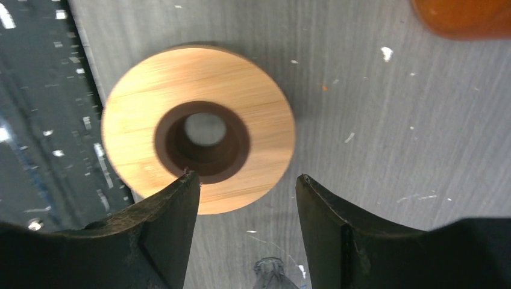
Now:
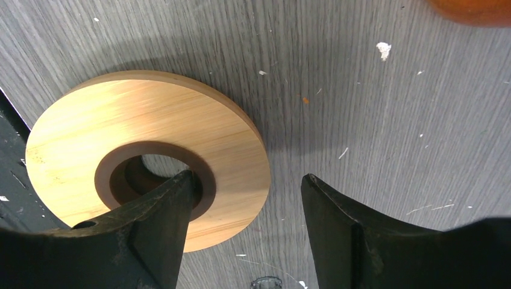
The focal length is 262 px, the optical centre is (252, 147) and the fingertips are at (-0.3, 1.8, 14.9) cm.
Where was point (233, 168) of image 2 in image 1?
[266, 133]
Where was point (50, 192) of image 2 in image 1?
[116, 140]
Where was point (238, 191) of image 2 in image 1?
[266, 155]
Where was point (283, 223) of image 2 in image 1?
[293, 201]
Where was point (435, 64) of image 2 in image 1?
[424, 68]
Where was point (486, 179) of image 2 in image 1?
[462, 174]
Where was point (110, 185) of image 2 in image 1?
[165, 139]
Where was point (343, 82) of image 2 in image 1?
[355, 75]
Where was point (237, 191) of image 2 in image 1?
[265, 155]
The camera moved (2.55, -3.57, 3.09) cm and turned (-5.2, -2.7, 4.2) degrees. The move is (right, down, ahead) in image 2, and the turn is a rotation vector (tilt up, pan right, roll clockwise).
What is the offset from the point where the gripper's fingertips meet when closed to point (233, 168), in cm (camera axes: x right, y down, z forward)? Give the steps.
Same point in image 1: (266, 133)
Lens distortion: small
Without the rotation = (266, 133) rotated by (5.2, 2.7, -4.2) degrees = (277, 107)
Parallax in y = 107 − 168 = -61 px
Pixels from centre = 107 − 147 = -40 px
Depth = (focal length × move down − pixels from centre × move ahead) ÷ parallax = (262 × (-3.57) − (-40) × 3.09) ÷ (-61) = (-935.34 − (-123.6)) ÷ (-61) = -811.74 ÷ (-61) = 13.3 cm
Right of the camera = (x − centre x) × depth ÷ focal length = (233 − 252) × 13.3 ÷ 262 = -1.0 cm
Down from the camera = (y − centre y) × depth ÷ focal length = (168 − 147) × 13.3 ÷ 262 = 1.1 cm
From the fingertips = (right, down, depth) − fingertips = (-1.0, 1.1, 13.3) − (-0.3, 1.8, 14.9) = (-0.7, -0.7, -1.6) cm
Would the fingertips close on that exact spot? maybe
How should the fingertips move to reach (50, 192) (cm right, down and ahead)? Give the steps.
Same point in image 1: (116, 140)
Lens distortion: small
Without the rotation = (116, 140) rotated by (5.2, 2.7, -4.2) degrees = (130, 126)
Parallax in x = 130 − 50 = 80 px
Pixels from centre = 130 − 252 = -122 px
Depth = (focal length × move right − pixels from centre × move ahead) ÷ parallax = (262 × 2.55 − (-122) × 3.09) ÷ 80 = (668.1 − (-376.98)) ÷ 80 = 1045.08 ÷ 80 = 13.1 cm
Right of the camera ≈ -10.3 cm
Down from the camera ≈ 2.2 cm
From the fingertips = (right, down, depth) − fingertips = (-10.3, 2.2, 13.1) − (-0.3, 1.8, 14.9) = (-10.0, 0.4, -1.8) cm
Would the fingertips close on that exact spot? no
